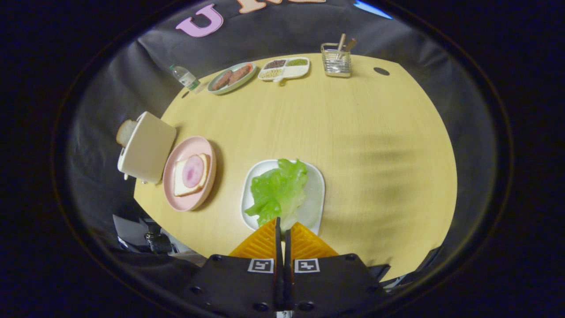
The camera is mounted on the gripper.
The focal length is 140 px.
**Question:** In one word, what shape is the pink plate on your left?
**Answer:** Oval

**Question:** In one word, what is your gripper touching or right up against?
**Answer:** Lettuce

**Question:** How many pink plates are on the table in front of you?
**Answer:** One

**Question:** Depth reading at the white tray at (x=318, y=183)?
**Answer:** About 22.4 cm

